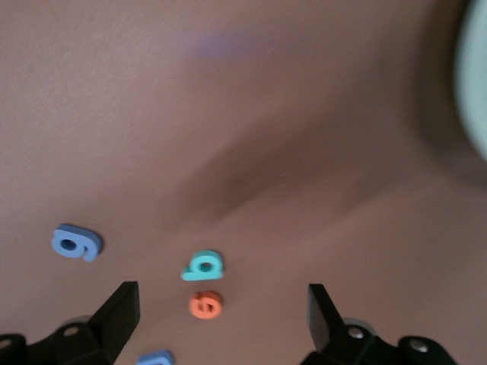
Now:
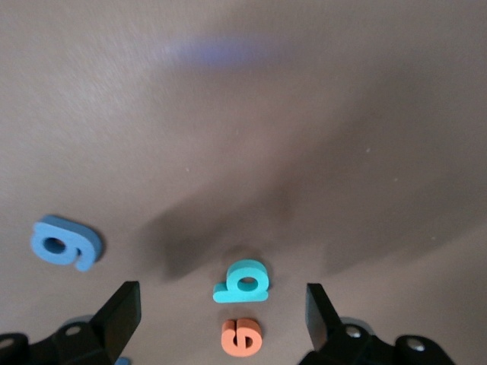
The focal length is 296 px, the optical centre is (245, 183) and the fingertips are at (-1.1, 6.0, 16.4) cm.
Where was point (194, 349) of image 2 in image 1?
[170, 314]
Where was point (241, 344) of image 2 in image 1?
[205, 310]
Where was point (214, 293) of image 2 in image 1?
[182, 274]
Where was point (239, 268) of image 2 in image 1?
[199, 256]
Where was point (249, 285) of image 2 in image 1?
[208, 268]
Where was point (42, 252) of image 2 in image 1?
[59, 249]
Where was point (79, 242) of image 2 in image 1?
[86, 242]
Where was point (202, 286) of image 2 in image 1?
[173, 269]
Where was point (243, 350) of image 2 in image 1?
[206, 314]
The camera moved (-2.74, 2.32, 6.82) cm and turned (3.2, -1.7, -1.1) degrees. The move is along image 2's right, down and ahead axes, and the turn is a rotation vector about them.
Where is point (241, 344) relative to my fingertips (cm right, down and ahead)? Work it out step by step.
Match in image 1: (205, 310)
Lens distortion: small
With the camera's turn undone = (205, 310) rotated by (-3.2, 1.7, 1.1) degrees = (210, 329)
Parallax in x = 210 - 241 = -31 px
Pixels from centre = 210 - 245 = -35 px
Depth = (focal length * move right - pixels from centre * move ahead) / parallax = (296 * (-2.74) - (-35) * 6.82) / (-31) = (-811.04 - (-238.7)) / (-31) = -572.34 / (-31) = 18.5 cm
Right of the camera = (x - centre x) * depth / focal length = (241 - 245) * 18.5 / 296 = -0.2 cm
Down from the camera = (y - centre y) * depth / focal length = (344 - 183) * 18.5 / 296 = 10.1 cm
Offset = (right, down, depth) - fingertips = (-0.2, 10.1, 18.5) - (-1.1, 6.0, 16.4) = (0.9, 4.1, 2.1) cm
Would closing now pinch that exact spot? no
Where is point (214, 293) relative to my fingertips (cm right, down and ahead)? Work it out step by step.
Match in image 1: (182, 274)
Lens distortion: small
With the camera's turn undone = (182, 274) rotated by (-3.2, 1.7, 1.1) degrees = (188, 291)
Parallax in x = 188 - 214 = -26 px
Pixels from centre = 188 - 245 = -57 px
Depth = (focal length * move right - pixels from centre * move ahead) / parallax = (296 * (-2.74) - (-57) * 6.82) / (-26) = (-811.04 - (-388.74)) / (-26) = -422.3 / (-26) = 16.2 cm
Right of the camera = (x - centre x) * depth / focal length = (214 - 245) * 16.2 / 296 = -1.7 cm
Down from the camera = (y - centre y) * depth / focal length = (293 - 183) * 16.2 / 296 = 6.0 cm
Offset = (right, down, depth) - fingertips = (-1.7, 6.0, 16.2) - (-1.1, 6.0, 16.4) = (-0.6, 0.0, -0.2) cm
Would closing now pinch that exact spot? yes
